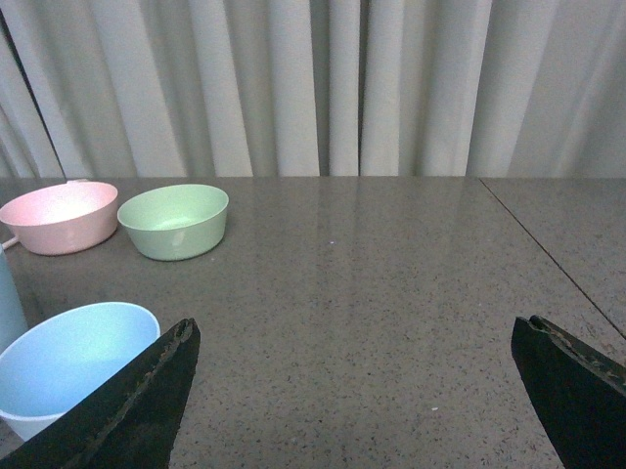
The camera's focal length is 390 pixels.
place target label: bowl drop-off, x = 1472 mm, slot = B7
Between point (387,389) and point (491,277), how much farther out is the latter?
4.5 inches

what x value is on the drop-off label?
The label gives x as 1472 mm.

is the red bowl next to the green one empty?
That bowl is pink, not red.

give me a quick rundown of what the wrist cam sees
A speckled grey-brown tabletop with a pale curtain hanging behind it. Pink, green and light blue bowls sit on the left, with part of a blue object cut off at the left edge. Two black gripper fingers show at the lower left and right, and the middle and right of the table are clear.

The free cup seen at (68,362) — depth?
9.0 inches

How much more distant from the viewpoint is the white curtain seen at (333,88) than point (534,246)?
5.0 inches

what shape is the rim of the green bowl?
round

